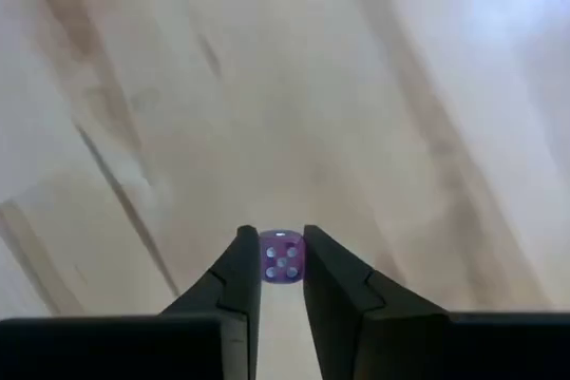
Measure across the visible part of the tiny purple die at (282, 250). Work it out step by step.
Real size ≈ 1.6 cm
Edges: (282, 230), (282, 283)
Size in the image = 283 - 230 = 53 px
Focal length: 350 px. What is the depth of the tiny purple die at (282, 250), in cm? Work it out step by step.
Depth = focal length × real size / size in the image = 350 × 1.6 / 53 = 10.6 cm
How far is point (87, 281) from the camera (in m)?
0.131
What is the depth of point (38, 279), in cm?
12.9
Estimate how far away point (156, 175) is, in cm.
13.1
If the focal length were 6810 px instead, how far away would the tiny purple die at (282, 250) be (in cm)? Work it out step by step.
Depth = focal length × real size / size in the image = 6810 × 1.6 / 53 = 205.6 cm
